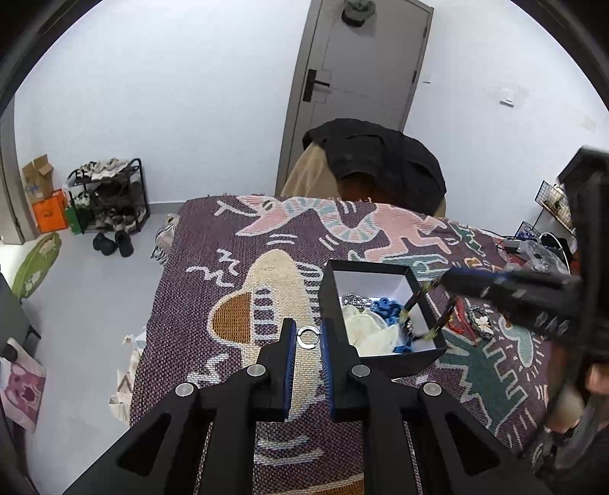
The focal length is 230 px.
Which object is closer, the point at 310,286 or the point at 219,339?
the point at 219,339

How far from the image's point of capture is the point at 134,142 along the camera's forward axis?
3.715 feet

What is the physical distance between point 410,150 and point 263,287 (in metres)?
0.67

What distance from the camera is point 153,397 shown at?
0.14 meters

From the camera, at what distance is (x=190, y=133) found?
1238mm

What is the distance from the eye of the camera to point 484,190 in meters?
0.90

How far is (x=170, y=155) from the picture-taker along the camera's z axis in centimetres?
129.4

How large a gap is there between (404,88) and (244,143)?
124.6cm

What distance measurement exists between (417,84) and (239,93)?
1279 millimetres

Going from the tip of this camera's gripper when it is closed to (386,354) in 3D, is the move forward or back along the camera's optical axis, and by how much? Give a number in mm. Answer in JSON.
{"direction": "forward", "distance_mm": 78}

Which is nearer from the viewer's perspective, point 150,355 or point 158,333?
point 150,355

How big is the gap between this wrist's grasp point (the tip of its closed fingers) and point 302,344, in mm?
110

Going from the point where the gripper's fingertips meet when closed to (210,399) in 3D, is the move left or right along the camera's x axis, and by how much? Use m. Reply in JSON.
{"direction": "left", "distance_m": 0.032}

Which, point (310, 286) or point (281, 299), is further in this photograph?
point (310, 286)

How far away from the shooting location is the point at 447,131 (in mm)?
1072

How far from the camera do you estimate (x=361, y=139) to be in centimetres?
59.0

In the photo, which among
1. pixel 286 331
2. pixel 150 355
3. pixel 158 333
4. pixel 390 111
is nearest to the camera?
pixel 286 331

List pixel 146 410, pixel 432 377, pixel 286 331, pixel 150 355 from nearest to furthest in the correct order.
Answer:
pixel 286 331
pixel 146 410
pixel 150 355
pixel 432 377

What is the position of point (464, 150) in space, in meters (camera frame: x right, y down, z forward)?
(0.889, -0.644, 0.977)

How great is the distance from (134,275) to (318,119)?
154.0 centimetres

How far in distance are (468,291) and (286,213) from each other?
0.33 meters

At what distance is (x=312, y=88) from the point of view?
120.1cm

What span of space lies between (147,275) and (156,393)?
50.32 inches

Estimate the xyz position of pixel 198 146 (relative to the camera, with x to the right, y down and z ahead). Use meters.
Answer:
(-0.733, -0.803, 1.320)

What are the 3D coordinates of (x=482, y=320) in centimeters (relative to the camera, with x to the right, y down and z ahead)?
(28.5, 9.0, 29.2)

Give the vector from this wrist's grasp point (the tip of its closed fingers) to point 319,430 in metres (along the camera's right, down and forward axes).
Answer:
(0.012, 0.108, 0.035)

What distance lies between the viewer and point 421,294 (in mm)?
224
